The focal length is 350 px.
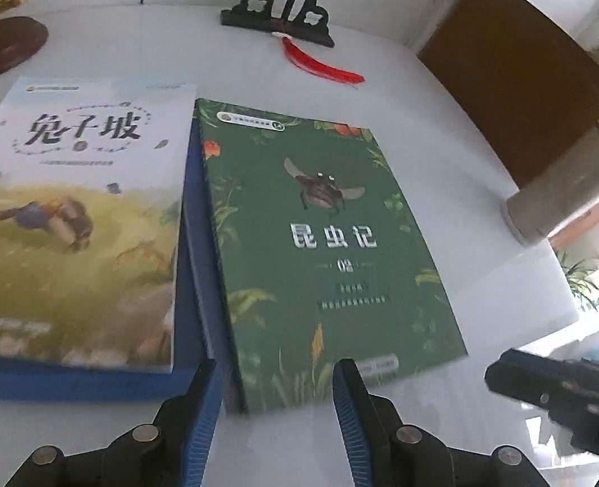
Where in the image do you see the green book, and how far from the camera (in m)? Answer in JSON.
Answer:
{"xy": [323, 247], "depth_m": 0.223}

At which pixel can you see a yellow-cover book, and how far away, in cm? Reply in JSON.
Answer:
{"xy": [52, 224], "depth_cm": 15.8}

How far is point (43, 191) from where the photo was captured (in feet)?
0.54

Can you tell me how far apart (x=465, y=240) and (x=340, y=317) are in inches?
7.28

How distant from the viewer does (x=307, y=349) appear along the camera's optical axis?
181mm

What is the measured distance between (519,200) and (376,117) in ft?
0.66

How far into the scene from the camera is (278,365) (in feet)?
0.55

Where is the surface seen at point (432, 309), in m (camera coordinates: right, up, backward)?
(0.096, -0.045, -0.232)

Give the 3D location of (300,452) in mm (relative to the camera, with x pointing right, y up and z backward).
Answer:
(2, -111, -161)

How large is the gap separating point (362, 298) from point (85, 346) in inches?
6.39

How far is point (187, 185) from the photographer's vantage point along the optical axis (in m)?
0.20

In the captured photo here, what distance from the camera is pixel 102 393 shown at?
132 mm

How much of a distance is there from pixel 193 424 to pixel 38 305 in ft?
0.39

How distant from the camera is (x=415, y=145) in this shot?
36.6cm

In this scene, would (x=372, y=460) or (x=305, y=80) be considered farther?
(x=305, y=80)

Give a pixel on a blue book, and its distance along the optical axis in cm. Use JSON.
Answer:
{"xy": [75, 383], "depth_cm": 12.7}

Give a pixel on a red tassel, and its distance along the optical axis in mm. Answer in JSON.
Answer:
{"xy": [322, 68], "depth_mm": 377}

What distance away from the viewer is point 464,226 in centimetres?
32.4

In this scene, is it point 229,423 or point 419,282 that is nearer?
point 229,423

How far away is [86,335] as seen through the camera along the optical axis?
13.7 cm

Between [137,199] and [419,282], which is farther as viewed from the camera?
[419,282]
